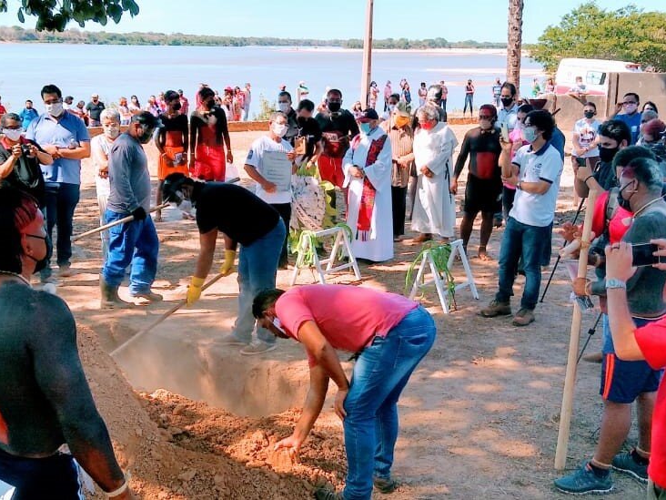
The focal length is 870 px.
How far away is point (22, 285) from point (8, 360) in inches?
9.4

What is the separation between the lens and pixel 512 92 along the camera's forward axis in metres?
13.4

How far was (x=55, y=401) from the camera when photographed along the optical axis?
8.92 ft

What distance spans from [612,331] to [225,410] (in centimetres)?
347

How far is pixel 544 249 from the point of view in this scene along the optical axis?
7.20 m

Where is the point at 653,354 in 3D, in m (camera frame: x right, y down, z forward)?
(1.12, 0.37, 3.04)

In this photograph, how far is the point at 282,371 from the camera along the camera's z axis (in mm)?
6082

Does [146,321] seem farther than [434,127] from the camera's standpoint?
No

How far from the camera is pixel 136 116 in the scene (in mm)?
7654

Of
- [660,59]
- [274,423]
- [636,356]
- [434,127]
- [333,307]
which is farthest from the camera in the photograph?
[660,59]

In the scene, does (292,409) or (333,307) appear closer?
(333,307)

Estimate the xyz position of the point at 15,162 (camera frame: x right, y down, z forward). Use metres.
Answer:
(-2.80, -0.77, 7.69)

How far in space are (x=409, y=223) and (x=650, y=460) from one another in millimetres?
8259

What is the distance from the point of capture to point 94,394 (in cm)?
481

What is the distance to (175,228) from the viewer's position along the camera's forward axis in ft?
35.9

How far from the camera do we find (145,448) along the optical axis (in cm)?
476

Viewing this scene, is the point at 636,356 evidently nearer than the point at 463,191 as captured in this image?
Yes

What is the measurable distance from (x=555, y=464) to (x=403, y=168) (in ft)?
18.6

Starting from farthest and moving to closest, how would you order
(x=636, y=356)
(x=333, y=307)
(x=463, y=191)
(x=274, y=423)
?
1. (x=463, y=191)
2. (x=274, y=423)
3. (x=333, y=307)
4. (x=636, y=356)

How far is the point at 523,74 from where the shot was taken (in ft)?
245

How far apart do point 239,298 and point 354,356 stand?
2451 millimetres

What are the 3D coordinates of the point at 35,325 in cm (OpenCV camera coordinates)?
(-91, 23, 267)

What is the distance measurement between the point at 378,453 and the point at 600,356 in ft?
8.26
